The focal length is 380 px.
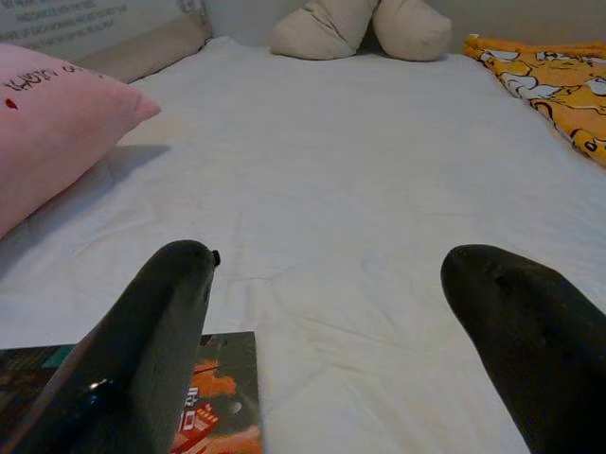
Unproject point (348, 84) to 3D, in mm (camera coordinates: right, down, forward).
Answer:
(101, -295, 810)

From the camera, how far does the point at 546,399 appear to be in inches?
2.66

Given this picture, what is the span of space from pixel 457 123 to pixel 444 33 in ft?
1.51

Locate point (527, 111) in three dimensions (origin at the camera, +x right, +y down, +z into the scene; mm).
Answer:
(413, -206, 696)

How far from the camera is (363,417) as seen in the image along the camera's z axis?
9.13 inches

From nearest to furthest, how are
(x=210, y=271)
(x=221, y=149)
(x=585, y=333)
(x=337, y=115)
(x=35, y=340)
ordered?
(x=585, y=333) < (x=210, y=271) < (x=35, y=340) < (x=221, y=149) < (x=337, y=115)

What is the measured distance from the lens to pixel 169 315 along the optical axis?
0.227 ft

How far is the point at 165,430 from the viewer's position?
69 millimetres

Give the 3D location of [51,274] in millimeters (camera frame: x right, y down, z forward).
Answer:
(-213, 43, 328)

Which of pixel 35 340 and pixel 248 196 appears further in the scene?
pixel 248 196

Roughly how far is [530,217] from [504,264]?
39.3 centimetres

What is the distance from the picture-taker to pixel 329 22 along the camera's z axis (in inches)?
39.04

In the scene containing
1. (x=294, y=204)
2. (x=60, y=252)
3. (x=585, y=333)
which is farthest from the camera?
(x=294, y=204)

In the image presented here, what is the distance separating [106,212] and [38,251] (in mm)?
74

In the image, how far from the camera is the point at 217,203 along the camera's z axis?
1.396ft

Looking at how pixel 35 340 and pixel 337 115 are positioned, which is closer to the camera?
pixel 35 340

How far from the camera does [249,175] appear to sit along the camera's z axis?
48.1cm

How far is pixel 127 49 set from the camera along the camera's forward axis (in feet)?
2.75

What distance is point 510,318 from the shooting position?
0.07 metres

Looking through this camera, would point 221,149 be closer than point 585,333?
No

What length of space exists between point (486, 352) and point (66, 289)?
0.33 m

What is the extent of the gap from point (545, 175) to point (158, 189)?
0.49m

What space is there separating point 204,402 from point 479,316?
0.19 m
